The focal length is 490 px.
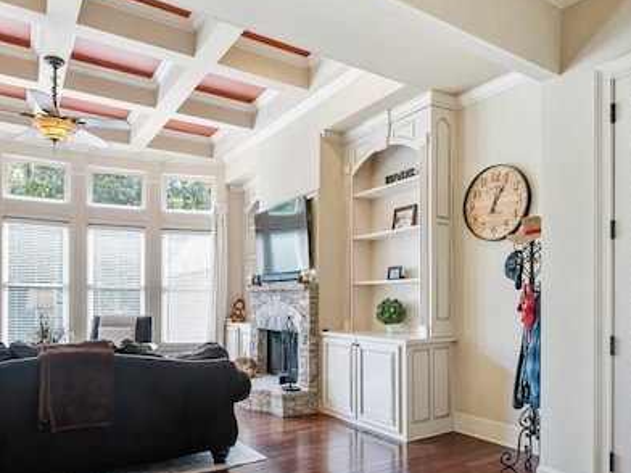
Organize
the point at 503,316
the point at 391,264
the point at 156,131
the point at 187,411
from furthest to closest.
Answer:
the point at 156,131 → the point at 391,264 → the point at 503,316 → the point at 187,411

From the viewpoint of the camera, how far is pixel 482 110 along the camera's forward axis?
15.5 feet

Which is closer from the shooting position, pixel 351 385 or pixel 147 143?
pixel 351 385

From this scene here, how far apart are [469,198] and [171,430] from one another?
3.31 metres

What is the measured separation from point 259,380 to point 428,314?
9.06 ft

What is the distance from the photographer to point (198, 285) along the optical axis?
334 inches

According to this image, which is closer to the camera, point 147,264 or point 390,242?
point 390,242

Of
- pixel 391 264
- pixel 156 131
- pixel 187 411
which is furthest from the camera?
pixel 156 131

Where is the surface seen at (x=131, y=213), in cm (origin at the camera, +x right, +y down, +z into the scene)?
(-297, -34, 818)

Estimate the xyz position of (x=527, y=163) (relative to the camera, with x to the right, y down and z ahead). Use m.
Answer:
(1.82, -0.61, 4.26)

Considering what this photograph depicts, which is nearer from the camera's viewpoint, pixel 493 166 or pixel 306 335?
pixel 493 166

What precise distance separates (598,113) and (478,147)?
1.67 m

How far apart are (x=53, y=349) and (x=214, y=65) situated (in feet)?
10.4

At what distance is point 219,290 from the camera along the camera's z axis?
8.26m

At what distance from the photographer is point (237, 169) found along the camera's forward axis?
815 centimetres

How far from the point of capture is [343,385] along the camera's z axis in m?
5.14

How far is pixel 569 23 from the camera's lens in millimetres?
3338

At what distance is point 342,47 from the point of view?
3.90 metres

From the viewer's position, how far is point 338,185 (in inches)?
233

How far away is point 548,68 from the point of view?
3277 millimetres

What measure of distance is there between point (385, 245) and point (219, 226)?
12.1ft

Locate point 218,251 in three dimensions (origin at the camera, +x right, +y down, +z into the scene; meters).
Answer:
(-1.62, 0.29, 8.34)

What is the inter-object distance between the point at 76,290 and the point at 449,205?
583 cm
